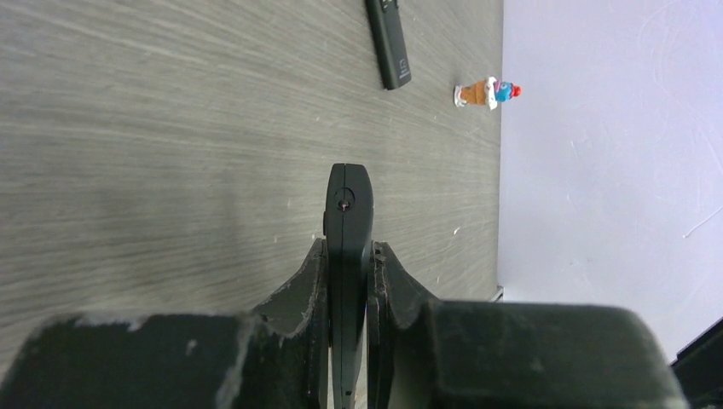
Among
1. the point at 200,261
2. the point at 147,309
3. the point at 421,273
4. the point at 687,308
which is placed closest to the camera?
the point at 147,309

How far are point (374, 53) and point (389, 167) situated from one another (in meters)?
0.098

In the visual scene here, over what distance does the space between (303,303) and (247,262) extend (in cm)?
12.2

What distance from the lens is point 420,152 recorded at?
1.294ft

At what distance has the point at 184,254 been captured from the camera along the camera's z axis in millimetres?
166

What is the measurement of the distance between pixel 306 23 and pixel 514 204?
25.45 inches

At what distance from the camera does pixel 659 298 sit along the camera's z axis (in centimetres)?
64.3

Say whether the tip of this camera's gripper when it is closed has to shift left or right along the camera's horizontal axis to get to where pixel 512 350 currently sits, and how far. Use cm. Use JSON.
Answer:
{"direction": "right", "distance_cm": 1.7}

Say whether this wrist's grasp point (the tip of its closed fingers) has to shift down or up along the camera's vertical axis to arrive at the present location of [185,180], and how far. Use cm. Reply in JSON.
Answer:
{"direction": "up", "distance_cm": 3.0}

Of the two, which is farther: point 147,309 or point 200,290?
point 200,290

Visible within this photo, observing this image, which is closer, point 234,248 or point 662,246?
point 234,248

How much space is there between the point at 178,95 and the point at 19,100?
0.182 ft

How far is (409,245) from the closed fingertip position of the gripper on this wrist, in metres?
0.232

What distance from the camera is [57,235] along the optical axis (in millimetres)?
126

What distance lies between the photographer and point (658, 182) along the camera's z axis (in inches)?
25.21

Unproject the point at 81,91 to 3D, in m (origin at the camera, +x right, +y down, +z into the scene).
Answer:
(-0.101, -0.041, 0.131)

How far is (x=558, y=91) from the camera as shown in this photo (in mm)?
716

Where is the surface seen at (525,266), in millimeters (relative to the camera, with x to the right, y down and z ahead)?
(338, 125, 755)

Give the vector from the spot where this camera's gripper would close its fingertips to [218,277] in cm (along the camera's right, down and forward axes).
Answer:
(-6.8, 1.7, 3.2)

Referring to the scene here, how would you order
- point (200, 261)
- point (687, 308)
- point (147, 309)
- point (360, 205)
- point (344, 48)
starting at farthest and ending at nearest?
point (687, 308) → point (344, 48) → point (200, 261) → point (147, 309) → point (360, 205)

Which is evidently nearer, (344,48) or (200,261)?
(200,261)

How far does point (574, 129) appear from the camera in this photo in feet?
2.311

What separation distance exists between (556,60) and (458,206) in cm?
43.0

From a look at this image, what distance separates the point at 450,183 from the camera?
0.482 m

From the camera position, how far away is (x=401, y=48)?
319 millimetres

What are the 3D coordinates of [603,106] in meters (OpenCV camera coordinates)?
(0.451, -0.185, 0.679)

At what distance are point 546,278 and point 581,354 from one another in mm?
798
